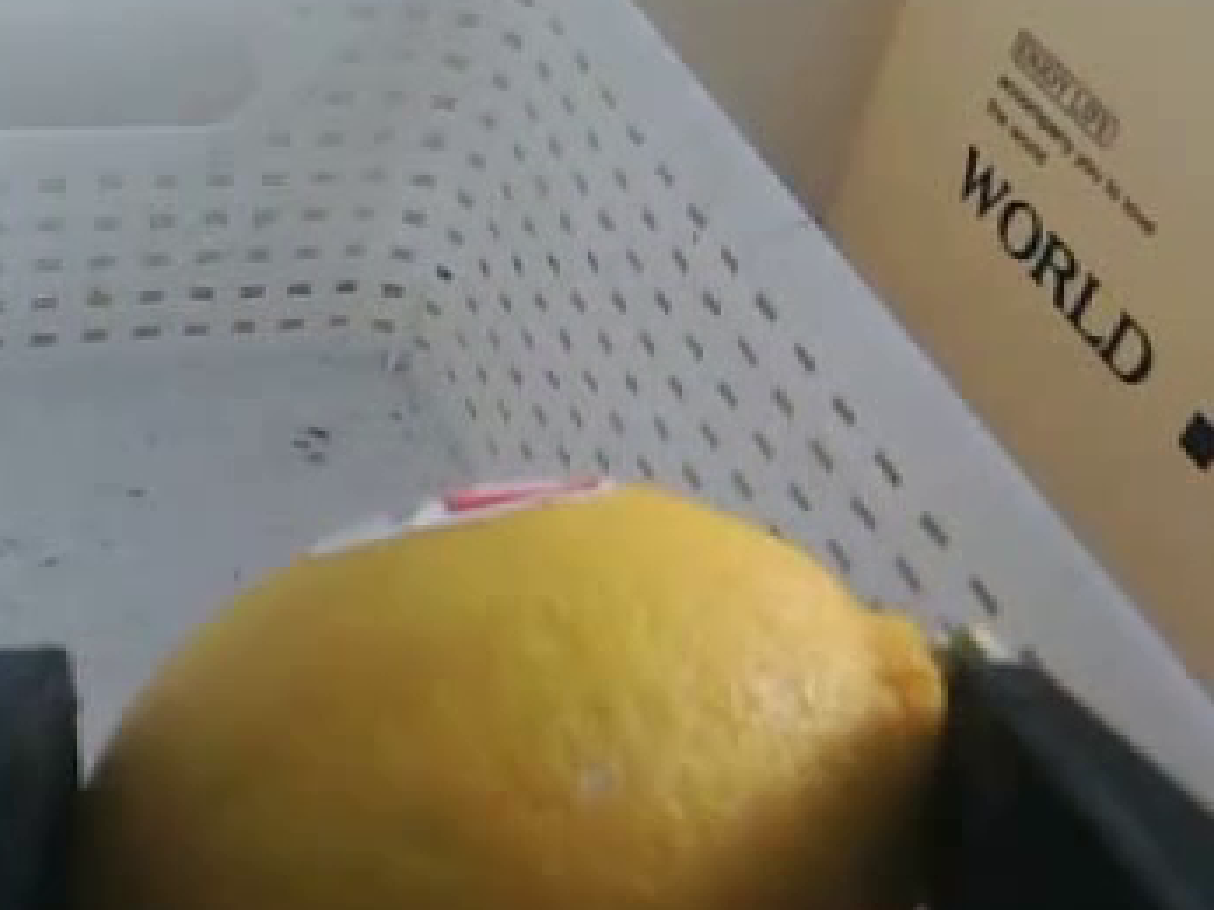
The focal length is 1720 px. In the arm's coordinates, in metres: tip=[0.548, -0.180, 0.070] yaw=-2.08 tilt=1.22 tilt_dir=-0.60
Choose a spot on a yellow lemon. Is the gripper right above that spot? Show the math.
Yellow lemon: at (505, 852)
Spot straight below the gripper: (533, 780)
Offset right in the image ~ -0.006 m
Offset up in the image ~ -0.017 m
Image right, in the arm's axes = (cos(yaw), sin(yaw)) = (cos(-2.08), sin(-2.08)) = (-0.487, -0.873)
Image up, in the arm's axes = (-sin(yaw), cos(yaw)) = (0.873, -0.487)
Move = offset right * image right + offset up * image up = -0.006 * (-0.487, -0.873) + (-0.017) * (0.873, -0.487) = (-0.012, 0.014) m
Goal = tip + move = (0.548, -0.180) + (-0.012, 0.014) = (0.536, -0.166) m
Length of the move = sqrt((-0.012)**2 + 0.014**2) = 0.018 m
Lined up (within 0.02 m)? 0.018 < 0.02, so yes
